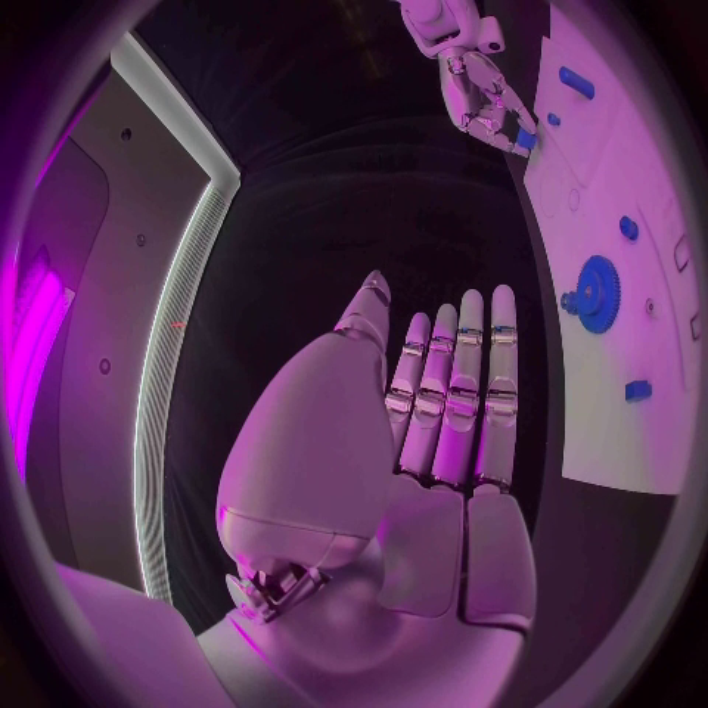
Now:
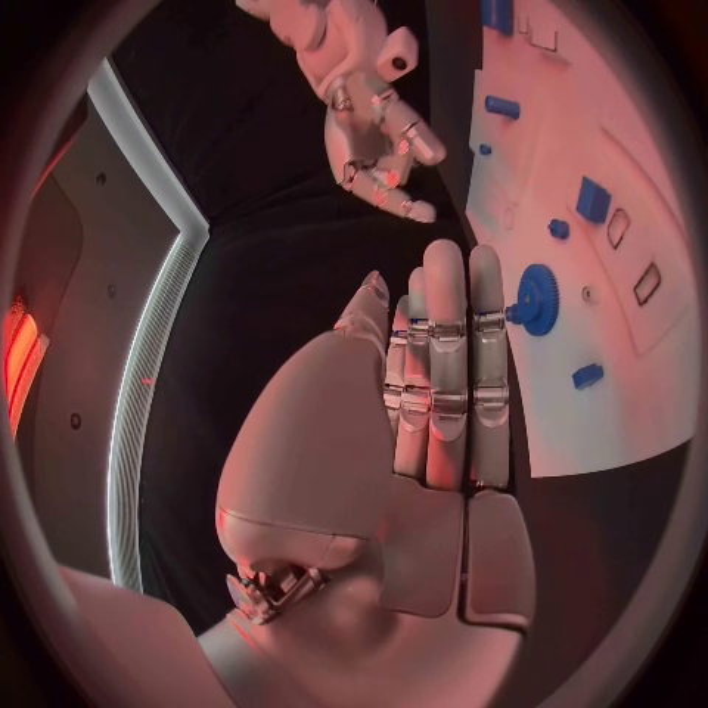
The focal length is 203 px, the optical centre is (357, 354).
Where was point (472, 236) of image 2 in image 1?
[529, 206]
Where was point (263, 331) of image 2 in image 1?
[297, 279]
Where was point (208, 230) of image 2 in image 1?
[239, 178]
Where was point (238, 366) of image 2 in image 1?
[269, 314]
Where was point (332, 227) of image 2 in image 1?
[373, 178]
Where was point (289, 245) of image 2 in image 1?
[327, 193]
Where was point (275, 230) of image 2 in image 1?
[311, 178]
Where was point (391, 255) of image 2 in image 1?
[436, 214]
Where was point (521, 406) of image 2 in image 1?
[564, 401]
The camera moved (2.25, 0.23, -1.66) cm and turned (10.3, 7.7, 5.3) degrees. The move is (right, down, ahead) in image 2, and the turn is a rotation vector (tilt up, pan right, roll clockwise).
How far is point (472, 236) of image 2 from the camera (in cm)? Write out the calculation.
Same point in image 1: (529, 206)
Lens distortion: too large to triangulate
Depth by eye ≈ 33.9 cm
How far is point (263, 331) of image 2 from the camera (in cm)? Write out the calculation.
Same point in image 1: (297, 279)
Lens distortion: too large to triangulate
Depth by eye ≈ 68.9 cm
